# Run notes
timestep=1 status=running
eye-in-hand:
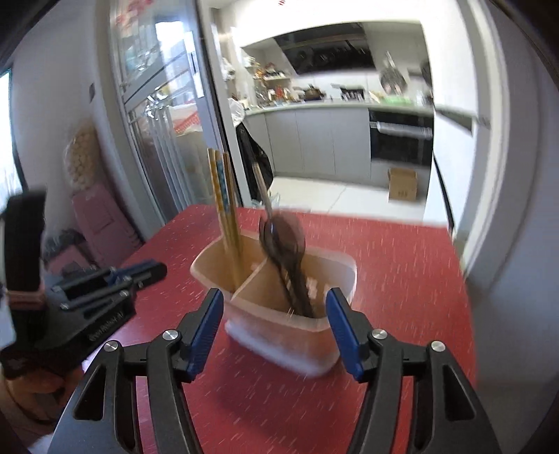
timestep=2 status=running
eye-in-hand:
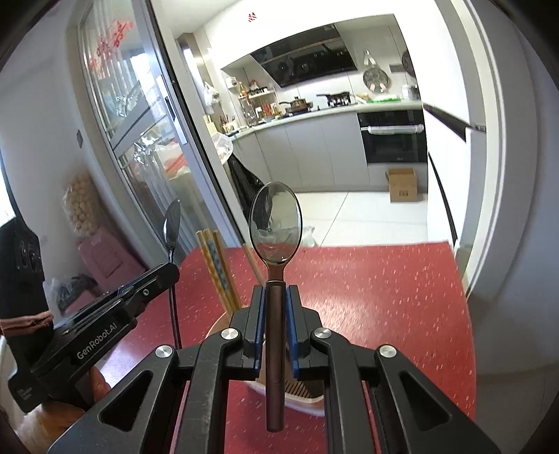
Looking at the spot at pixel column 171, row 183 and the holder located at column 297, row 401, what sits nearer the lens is the holder located at column 297, row 401.
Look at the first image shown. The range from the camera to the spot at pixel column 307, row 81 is 185.7 cm.
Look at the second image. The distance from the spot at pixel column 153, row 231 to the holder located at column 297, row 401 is 113.5 cm.
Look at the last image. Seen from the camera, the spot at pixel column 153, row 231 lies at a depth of 103.8 cm.
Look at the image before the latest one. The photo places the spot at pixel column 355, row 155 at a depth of 166.9 cm.
